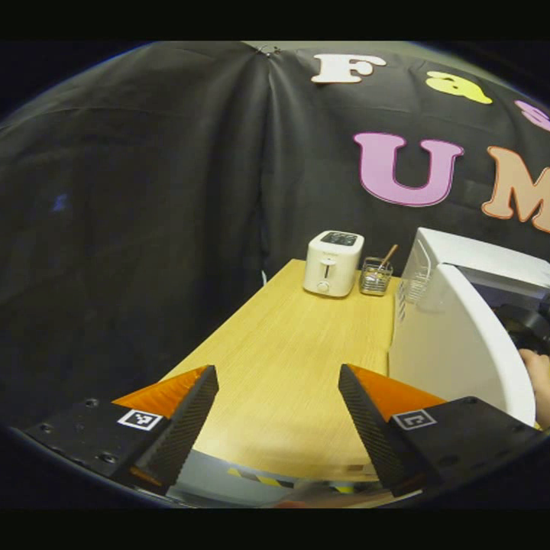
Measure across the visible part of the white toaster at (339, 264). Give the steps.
Physical span ≈ 12.4 cm
Edges: (306, 257), (357, 268)
Span in the image = √((357 − 306)² + (268 − 257)²) = 52 px
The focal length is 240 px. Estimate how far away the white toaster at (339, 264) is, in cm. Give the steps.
Distance from the camera = focal length × physical span ÷ span in the image = 240 × 12.4 ÷ 52 = 57.2 cm
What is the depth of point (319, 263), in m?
0.555
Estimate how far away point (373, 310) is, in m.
0.556
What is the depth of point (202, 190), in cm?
53.6
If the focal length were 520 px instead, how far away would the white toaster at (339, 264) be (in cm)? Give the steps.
Distance from the camera = focal length × physical span ÷ span in the image = 520 × 12.4 ÷ 52 = 124.0 cm
